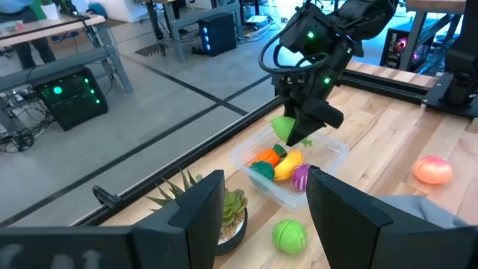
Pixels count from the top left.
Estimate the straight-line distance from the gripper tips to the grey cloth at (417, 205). 378 millimeters
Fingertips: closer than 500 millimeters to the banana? yes
